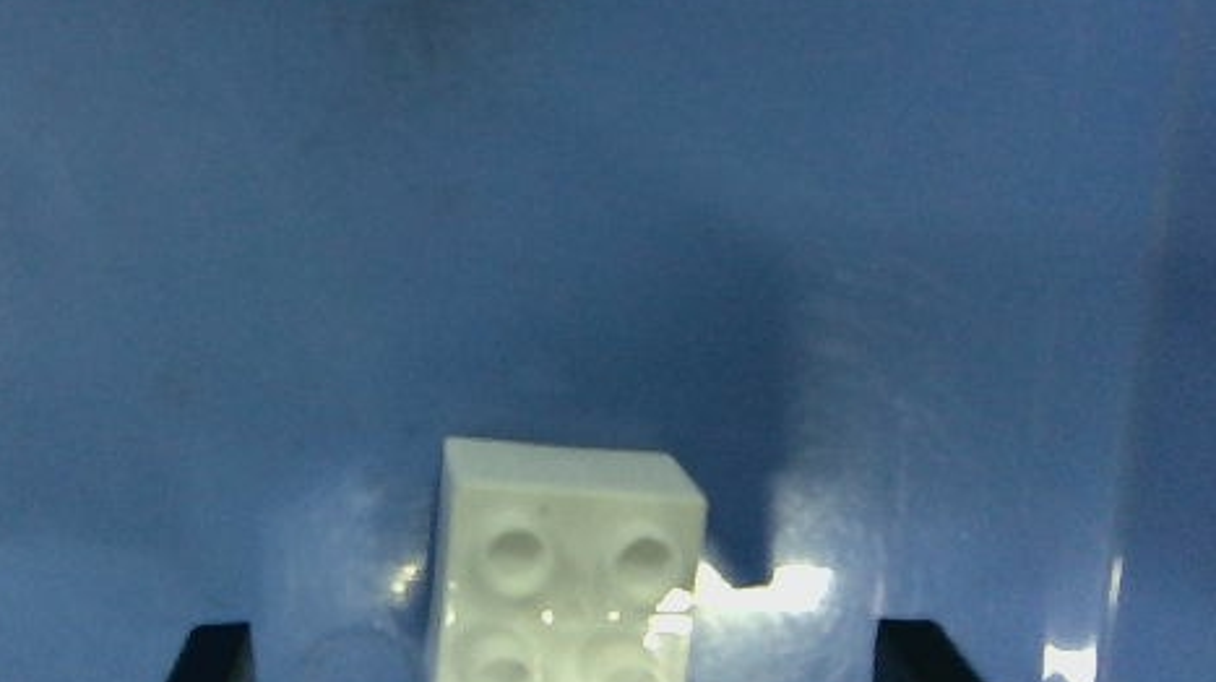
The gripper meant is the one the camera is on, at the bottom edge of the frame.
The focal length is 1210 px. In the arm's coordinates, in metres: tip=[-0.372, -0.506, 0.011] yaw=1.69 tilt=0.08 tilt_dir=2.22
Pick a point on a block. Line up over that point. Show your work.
Block: pixel (566, 547)
Where the gripper would land: (571, 653)
Error right in the image ≈ -0.001 m
Error up in the image ≈ 0.015 m
Image right, in the arm's axes = (cos(yaw), sin(yaw)) = (cos(1.69), sin(1.69)) = (-0.119, 0.993)
Image up, in the arm's axes = (-sin(yaw), cos(yaw)) = (-0.993, -0.119)
Move = error right · image right + error up · image up = -0.001 · (-0.119, 0.993) + 0.015 · (-0.993, -0.119) = (-0.015, -0.003) m
Target = tip + move = (-0.372, -0.506) + (-0.015, -0.003) = (-0.387, -0.509) m
Length of the move = √((-0.015)² + (-0.003)²) = 0.015 m
Lined up before moving (within 0.02 m)? 0.015 < 0.02, so yes
